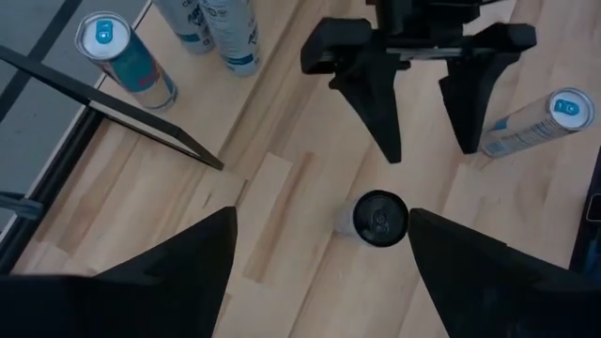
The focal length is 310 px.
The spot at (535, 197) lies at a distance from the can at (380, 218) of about 33 centimeters.
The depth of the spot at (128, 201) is 43 centimeters.
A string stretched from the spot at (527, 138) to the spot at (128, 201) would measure 54 centimeters.
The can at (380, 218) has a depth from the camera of 29 centimeters.
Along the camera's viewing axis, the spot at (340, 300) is 42 centimeters out.
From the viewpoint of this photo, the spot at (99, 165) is 44 centimeters away.
